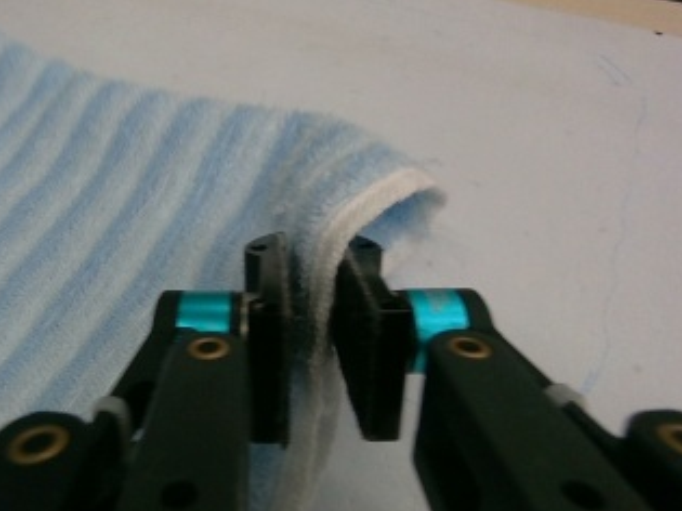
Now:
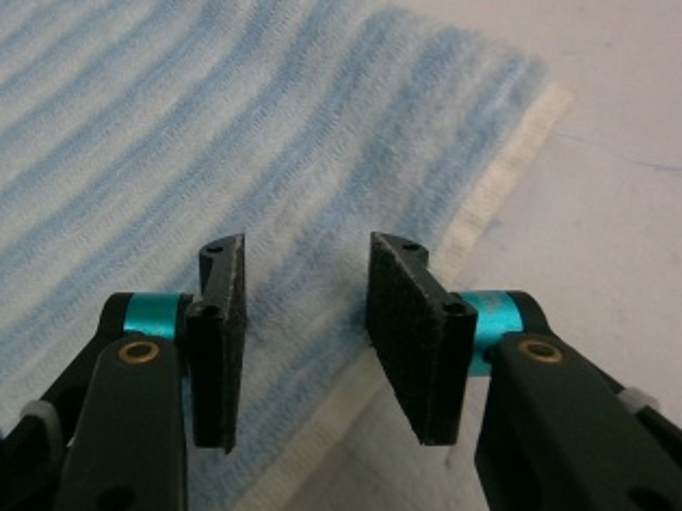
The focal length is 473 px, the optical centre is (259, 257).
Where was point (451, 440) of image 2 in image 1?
on the gripper
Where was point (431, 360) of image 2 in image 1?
on the gripper
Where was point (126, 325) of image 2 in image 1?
on the gripper
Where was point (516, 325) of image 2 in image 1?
on the gripper
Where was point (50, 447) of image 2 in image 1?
on the gripper
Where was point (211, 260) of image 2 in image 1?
on the gripper
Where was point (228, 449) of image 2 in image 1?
on the gripper
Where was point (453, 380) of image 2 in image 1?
on the gripper
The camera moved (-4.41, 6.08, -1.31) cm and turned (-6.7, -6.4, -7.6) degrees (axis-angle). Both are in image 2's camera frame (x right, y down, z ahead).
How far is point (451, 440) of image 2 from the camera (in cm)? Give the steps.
Same point in image 1: it moves with the camera, so can't triangulate
Depth by eye ~ 7.1 cm
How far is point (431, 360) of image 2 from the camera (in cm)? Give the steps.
Same point in image 1: it moves with the camera, so can't triangulate
Depth by eye ~ 6.8 cm
